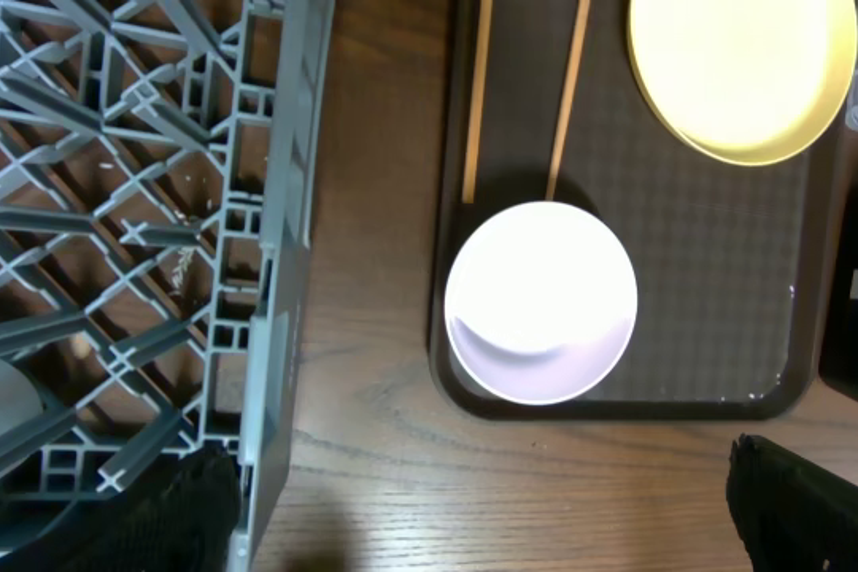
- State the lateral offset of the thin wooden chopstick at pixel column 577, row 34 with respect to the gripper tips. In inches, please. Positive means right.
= 2.7
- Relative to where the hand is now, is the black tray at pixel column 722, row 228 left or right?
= right
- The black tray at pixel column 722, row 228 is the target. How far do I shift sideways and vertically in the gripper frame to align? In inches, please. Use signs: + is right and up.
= 7.2, -2.2
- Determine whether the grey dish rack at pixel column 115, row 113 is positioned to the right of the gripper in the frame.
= No
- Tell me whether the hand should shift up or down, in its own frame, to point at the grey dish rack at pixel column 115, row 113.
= up
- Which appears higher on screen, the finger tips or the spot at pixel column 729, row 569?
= The finger tips
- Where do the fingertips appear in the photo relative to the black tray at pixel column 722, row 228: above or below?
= Below
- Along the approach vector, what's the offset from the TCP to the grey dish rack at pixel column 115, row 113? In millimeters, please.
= 213
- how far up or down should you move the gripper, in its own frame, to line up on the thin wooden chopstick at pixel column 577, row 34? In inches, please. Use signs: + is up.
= 2.9
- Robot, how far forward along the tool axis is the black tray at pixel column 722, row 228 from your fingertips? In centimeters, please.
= 29.1
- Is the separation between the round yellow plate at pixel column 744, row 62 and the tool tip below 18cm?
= No
